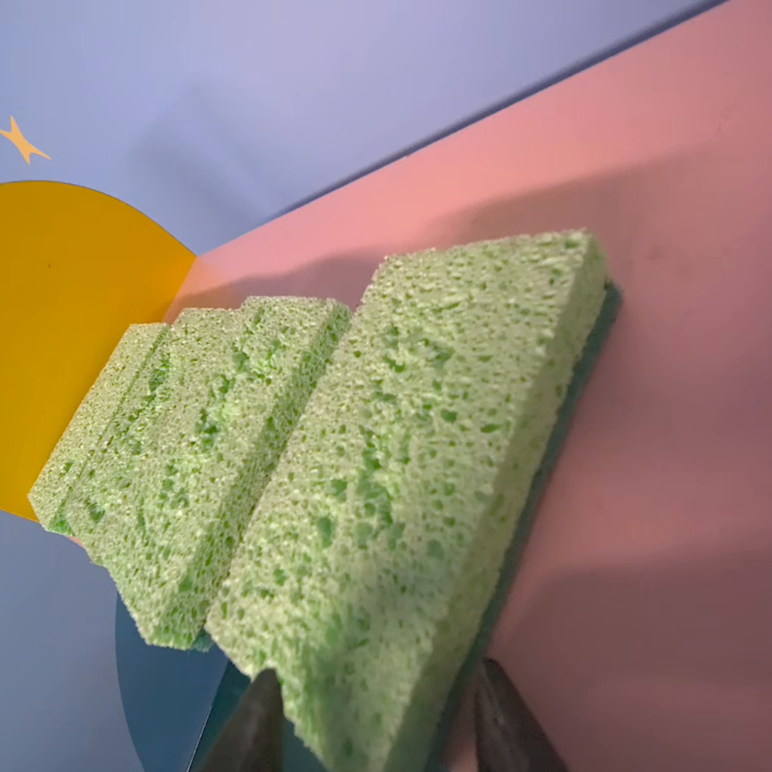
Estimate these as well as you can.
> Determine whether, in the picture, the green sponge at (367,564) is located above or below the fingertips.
above
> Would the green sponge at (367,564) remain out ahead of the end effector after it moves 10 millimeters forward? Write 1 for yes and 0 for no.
1
